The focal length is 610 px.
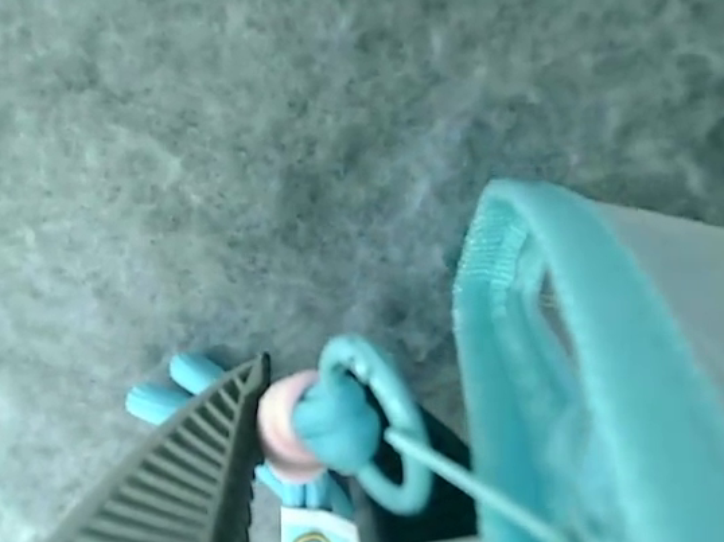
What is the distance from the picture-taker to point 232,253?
128mm

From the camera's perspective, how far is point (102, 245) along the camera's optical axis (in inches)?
5.09

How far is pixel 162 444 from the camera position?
0.376ft

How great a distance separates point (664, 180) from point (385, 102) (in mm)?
57

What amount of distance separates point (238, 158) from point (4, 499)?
10.1cm

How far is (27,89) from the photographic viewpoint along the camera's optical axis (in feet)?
0.405

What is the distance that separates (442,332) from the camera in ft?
0.426

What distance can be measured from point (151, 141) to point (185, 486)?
0.068 meters

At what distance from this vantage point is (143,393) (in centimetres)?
13.1

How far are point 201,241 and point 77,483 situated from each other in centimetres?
6.7

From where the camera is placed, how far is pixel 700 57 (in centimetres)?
11.6

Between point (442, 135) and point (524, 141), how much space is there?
0.016 metres

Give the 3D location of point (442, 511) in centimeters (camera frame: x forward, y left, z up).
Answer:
(9.8, -1.3, -3.9)

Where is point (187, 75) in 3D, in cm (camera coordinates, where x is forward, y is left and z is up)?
(12.1, 3.4, 3.8)

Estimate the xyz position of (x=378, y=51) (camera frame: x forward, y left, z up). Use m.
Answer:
(0.119, -0.003, 0.042)

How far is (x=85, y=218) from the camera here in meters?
0.128

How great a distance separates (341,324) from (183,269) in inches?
1.41

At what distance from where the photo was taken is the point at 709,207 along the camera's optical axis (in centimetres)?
12.1
